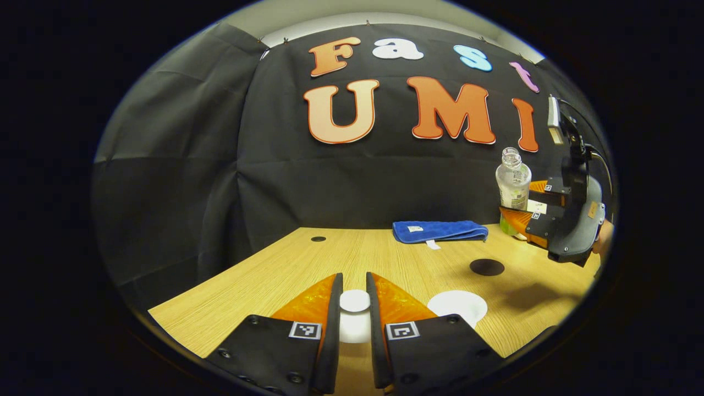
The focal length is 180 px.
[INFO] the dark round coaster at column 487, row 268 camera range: 0.315 metres
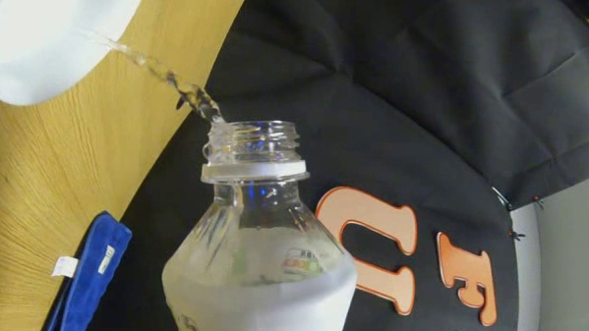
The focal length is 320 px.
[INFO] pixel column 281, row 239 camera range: 0.081 metres
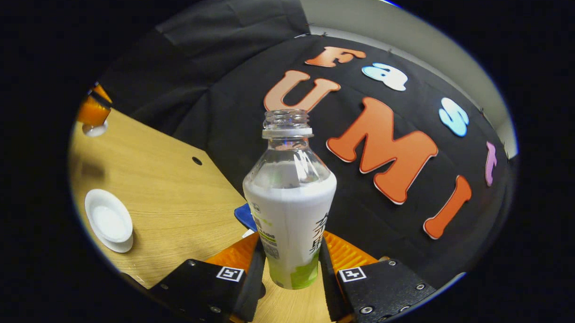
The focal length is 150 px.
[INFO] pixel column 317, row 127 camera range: 0.521 metres
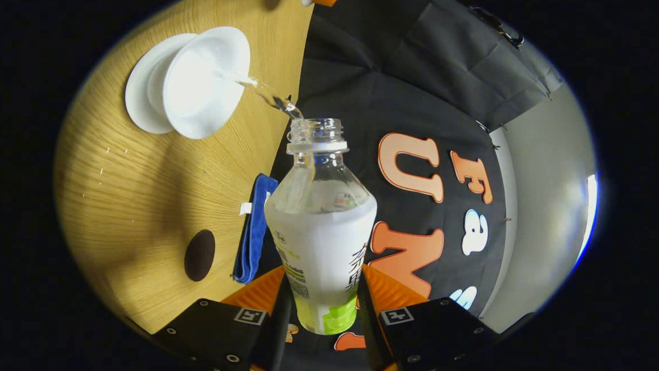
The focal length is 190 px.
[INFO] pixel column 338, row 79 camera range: 0.613 metres
